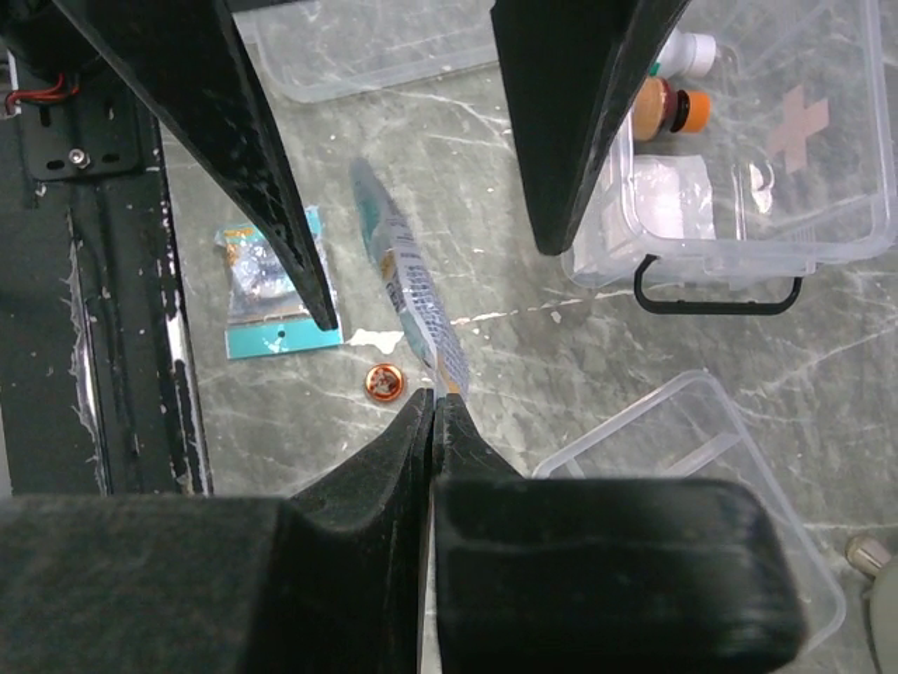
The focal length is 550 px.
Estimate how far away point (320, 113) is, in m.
0.400
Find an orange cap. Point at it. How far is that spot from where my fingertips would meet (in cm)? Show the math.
Where the fingertips would meet: at (448, 395), depth ≈ 14.9 cm
Orange cap: at (699, 101), depth ≈ 39.5 cm
Forward = object depth - fingertip depth = 39.5 - 14.9 = 24.6 cm
Right of the fingertips ≈ 17.6 cm
Down from the fingertips ≈ -18.4 cm
Total distance = sqrt(forward^2 + right^2 + down^2) = sqrt(24.6^2 + 17.6^2 + (-18.4)^2) = 35.4 cm
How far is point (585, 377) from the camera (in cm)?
40.2
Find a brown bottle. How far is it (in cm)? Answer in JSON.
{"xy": [662, 108], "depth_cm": 38.5}
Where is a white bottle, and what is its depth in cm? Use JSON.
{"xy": [688, 55], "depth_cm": 39.8}
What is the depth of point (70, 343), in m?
0.357
